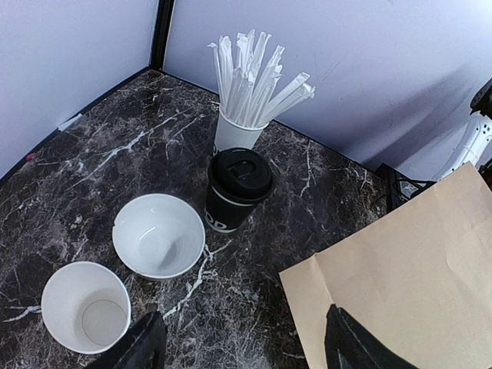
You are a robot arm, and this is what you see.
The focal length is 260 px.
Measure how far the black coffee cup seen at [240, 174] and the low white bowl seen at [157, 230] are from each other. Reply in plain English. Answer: It's about 13.9 centimetres.
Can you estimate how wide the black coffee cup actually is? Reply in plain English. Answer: About 8.0 centimetres, judging by the image.
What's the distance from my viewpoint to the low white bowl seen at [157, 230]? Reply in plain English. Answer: Somewhere near 35.3 centimetres.
